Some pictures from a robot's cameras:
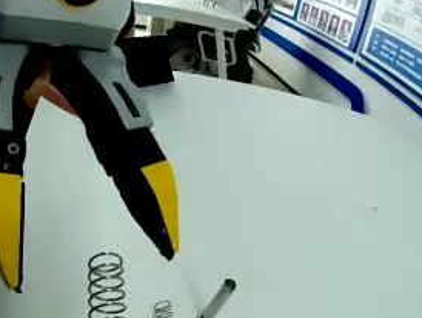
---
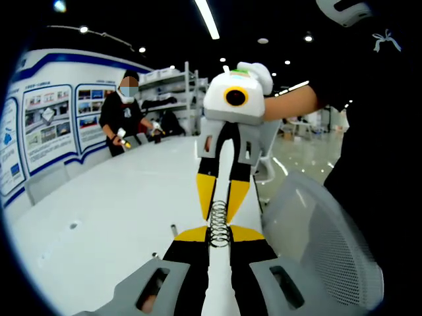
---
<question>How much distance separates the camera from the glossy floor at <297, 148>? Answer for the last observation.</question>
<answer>136.7 inches</answer>
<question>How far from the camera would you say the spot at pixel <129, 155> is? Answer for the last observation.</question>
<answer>41.8 inches</answer>
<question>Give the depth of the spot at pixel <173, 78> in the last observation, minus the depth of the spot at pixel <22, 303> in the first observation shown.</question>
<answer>75.7 inches</answer>
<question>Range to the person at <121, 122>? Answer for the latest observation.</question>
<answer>45.0 inches</answer>
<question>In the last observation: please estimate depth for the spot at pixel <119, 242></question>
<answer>10.1 inches</answer>
